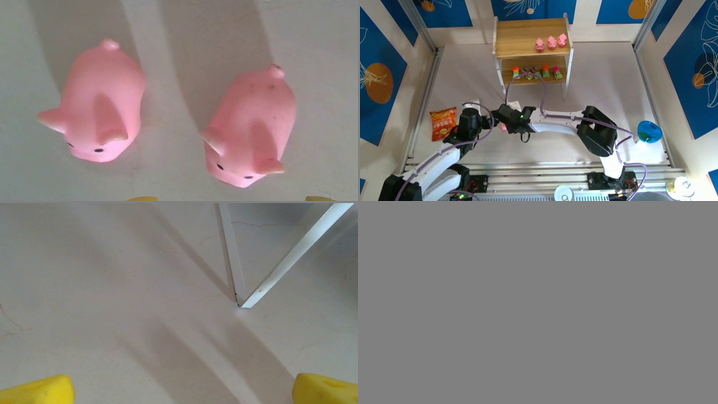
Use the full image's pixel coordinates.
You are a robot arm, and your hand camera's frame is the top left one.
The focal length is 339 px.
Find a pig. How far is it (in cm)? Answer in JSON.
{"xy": [250, 123], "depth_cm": 12.1}
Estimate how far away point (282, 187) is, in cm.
14.4
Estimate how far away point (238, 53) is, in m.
0.147
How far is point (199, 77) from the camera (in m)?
0.148
